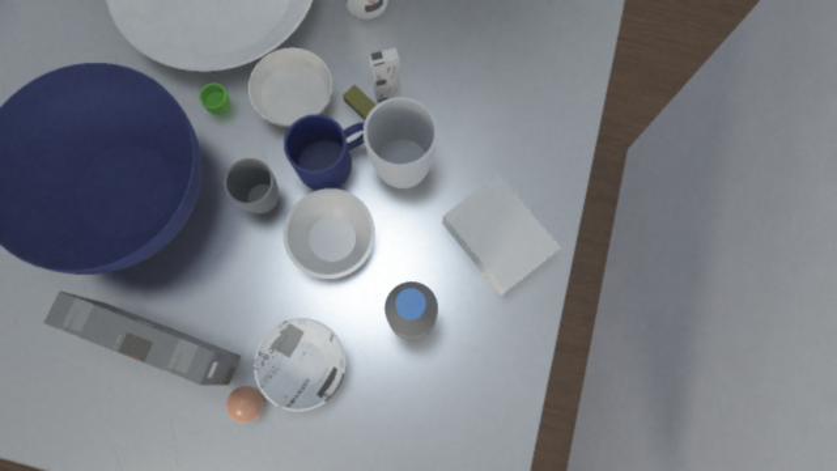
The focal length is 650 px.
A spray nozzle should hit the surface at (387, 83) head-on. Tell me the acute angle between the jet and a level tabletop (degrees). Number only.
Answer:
0
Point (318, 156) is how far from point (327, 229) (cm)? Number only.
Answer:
9.4
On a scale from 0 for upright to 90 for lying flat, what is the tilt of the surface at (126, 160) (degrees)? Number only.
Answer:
90
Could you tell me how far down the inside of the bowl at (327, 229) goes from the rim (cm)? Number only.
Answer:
2.9
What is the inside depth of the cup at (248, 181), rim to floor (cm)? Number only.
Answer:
6.5
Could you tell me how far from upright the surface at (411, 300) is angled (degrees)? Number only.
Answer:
90
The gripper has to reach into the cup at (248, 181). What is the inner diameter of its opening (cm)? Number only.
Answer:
5.0
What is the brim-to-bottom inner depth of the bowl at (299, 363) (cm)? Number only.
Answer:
2.4
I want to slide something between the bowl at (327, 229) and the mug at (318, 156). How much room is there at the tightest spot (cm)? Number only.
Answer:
0.7
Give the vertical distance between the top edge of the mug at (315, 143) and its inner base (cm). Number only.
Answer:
6.9
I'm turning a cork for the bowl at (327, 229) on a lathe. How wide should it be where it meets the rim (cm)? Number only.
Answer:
9.7
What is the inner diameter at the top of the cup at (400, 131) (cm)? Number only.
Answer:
7.3
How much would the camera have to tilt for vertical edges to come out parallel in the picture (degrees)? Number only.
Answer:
77
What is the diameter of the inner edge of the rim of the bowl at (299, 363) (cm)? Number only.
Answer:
9.7
